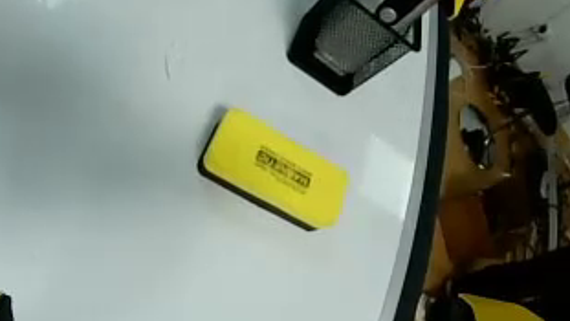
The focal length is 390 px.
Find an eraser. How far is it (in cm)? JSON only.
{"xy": [274, 169], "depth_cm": 27.3}
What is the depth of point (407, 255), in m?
0.325
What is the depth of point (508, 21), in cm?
217.1
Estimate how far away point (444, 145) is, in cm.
40.2
